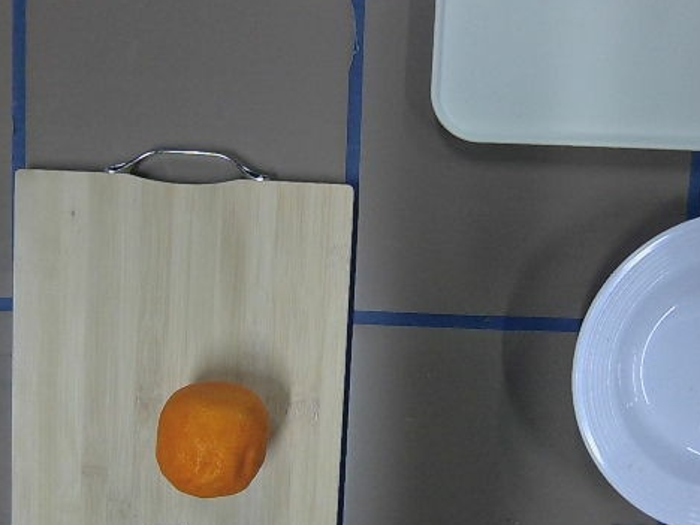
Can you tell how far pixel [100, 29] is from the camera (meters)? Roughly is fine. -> Around 0.49 m.
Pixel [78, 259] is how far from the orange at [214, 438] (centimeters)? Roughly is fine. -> Approximately 17 cm.
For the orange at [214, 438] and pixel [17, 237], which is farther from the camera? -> Pixel [17, 237] is further away.
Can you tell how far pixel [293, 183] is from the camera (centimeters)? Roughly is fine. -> About 48 cm from the camera.
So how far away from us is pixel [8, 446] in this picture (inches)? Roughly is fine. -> 20 in or so.
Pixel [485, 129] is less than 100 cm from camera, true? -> Yes.
